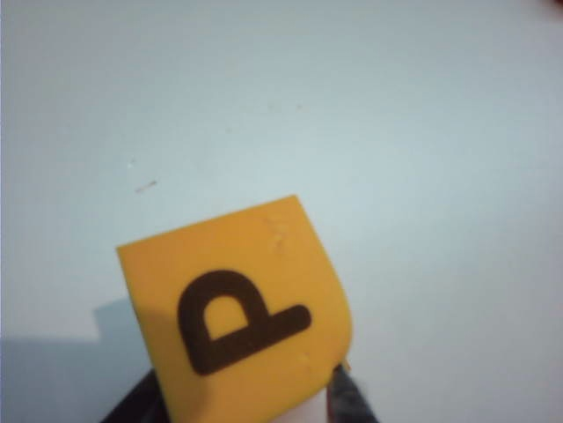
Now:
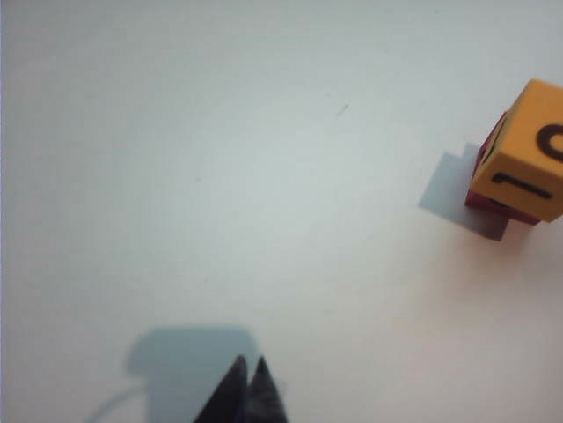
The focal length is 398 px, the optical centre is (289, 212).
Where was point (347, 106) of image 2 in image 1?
[156, 179]
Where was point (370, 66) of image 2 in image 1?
[205, 138]
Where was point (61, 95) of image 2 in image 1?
out of view
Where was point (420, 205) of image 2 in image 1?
hidden
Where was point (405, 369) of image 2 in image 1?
out of view
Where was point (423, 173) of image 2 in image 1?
hidden
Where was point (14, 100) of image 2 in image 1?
out of view
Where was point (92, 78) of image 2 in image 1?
out of view
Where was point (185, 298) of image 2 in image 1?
out of view
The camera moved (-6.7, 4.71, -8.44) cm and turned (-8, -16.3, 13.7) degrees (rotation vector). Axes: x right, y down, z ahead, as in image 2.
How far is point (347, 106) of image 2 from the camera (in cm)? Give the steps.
Match in image 1: (156, 179)
Lens distortion: small
Without the rotation = (156, 179) rotated by (8, 16.3, -13.7) degrees = (262, 144)
Parallax in x = 262 − 347 = -85 px
Pixels from centre = 262 − 289 = -27 px
Depth = (focal length × move right − pixels from centre × move ahead) / parallax = (398 × (-6.7) − (-27) × (-8.44)) / (-85) = (-2666.6 − 227.88) / (-85) = -2894.48 / (-85) = 34.1 cm
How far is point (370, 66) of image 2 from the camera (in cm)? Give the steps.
Match in image 1: (205, 138)
Lens distortion: small
Without the rotation = (205, 138) rotated by (8, 16.3, -13.7) degrees = (296, 90)
Parallax in x = 296 − 370 = -74 px
Pixels from centre = 296 − 289 = 7 px
Depth = (focal length × move right − pixels from centre × move ahead) / parallax = (398 × (-6.7) − 7 × (-8.44)) / (-74) = (-2666.6 − (-59.08)) / (-74) = -2607.52 / (-74) = 35.2 cm
